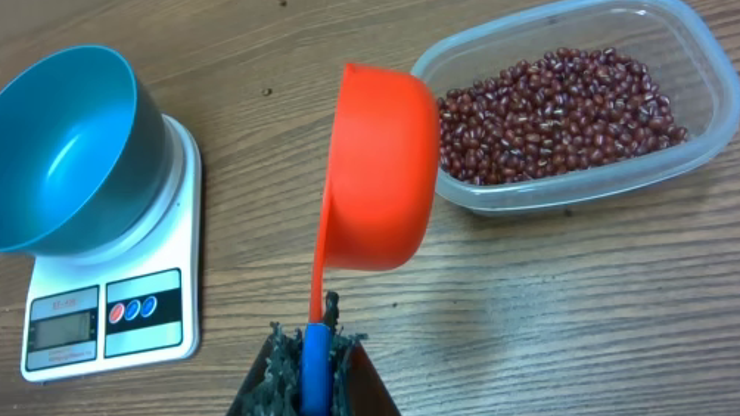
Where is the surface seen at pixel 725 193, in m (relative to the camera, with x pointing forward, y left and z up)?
(0.295, -0.206, 0.009)

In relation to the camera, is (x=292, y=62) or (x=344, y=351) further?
(x=292, y=62)

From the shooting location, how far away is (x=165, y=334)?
331mm

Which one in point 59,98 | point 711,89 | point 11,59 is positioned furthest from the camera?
point 11,59

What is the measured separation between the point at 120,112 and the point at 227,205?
0.414ft

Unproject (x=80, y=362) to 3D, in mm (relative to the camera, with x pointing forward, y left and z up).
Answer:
(341, 215, -115)

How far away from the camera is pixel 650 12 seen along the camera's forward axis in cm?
27.6

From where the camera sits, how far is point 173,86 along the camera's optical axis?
1.501 ft

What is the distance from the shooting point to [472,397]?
0.286m

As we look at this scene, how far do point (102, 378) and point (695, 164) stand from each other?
1.319ft

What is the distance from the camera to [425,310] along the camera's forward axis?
0.311 meters

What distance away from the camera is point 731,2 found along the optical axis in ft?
1.121

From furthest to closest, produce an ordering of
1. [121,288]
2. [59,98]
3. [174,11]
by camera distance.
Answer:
[174,11], [59,98], [121,288]

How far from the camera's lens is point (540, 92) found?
0.297 m

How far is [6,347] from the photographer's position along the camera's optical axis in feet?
1.258

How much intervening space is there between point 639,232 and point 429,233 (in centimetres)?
12.3

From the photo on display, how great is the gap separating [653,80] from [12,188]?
18.63 inches

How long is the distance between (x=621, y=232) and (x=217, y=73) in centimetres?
36.3

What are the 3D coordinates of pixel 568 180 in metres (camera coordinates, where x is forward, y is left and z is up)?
(0.246, -0.097, 0.014)

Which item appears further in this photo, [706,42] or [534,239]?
[534,239]

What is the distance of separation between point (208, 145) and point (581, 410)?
33.6 centimetres

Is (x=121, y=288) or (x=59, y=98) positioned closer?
(x=121, y=288)

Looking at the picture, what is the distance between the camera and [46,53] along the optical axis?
544 mm
